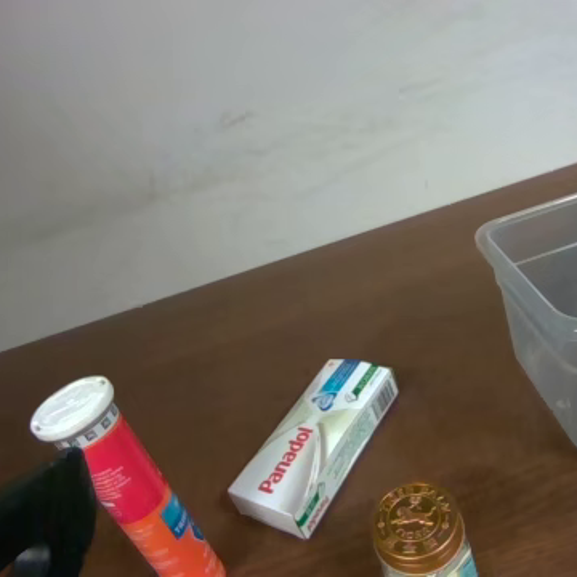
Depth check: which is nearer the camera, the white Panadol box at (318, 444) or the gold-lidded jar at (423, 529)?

Between the white Panadol box at (318, 444) and the gold-lidded jar at (423, 529), the lens is nearest to the gold-lidded jar.

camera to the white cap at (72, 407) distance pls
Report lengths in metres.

The white cap at (72, 407) is at a depth of 0.20 m.

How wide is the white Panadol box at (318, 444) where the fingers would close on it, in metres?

Edge to edge, the white Panadol box at (318, 444) spans 0.05 m.

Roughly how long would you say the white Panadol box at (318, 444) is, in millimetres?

In the real world, the longest dimension of the white Panadol box at (318, 444) is about 119 mm.

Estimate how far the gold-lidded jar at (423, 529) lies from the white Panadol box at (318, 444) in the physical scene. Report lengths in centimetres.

Straight-line distance, the white Panadol box at (318, 444) to the gold-lidded jar at (423, 529): 11 cm.

